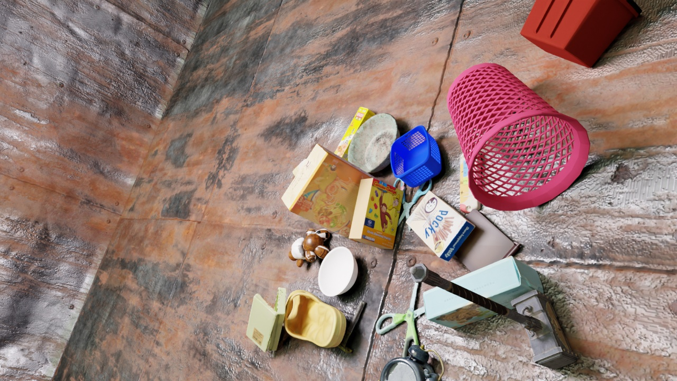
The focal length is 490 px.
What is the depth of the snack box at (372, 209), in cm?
100.5
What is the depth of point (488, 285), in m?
0.74
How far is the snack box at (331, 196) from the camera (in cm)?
105.5
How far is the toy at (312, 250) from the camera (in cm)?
117.6
